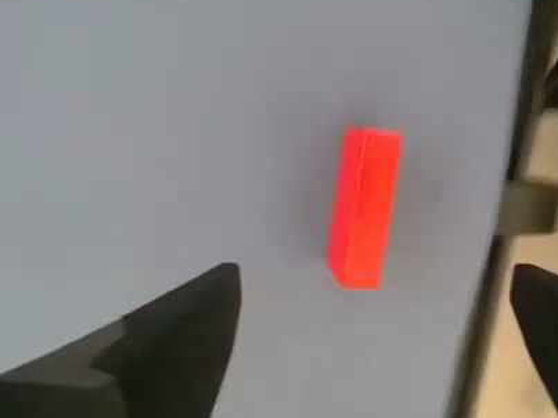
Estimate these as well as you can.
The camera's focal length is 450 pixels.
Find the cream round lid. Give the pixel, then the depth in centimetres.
I can't spot any cream round lid.
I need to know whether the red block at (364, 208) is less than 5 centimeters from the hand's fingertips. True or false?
False.
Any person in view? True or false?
False.
